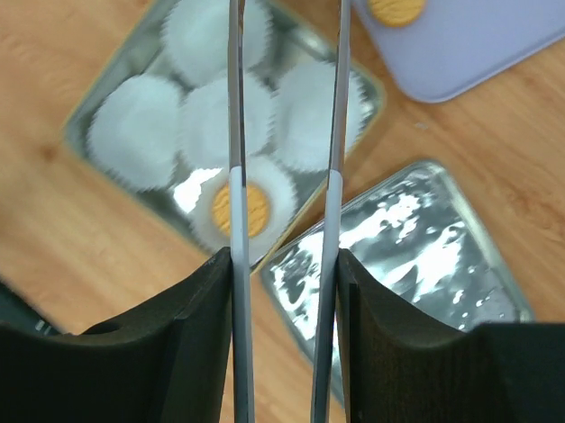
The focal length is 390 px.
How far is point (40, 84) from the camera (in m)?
0.339
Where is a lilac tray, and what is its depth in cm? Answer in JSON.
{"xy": [478, 29], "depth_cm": 32.3}
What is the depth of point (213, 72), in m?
0.312
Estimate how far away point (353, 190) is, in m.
0.339
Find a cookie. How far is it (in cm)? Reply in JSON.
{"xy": [396, 17], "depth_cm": 31.6}
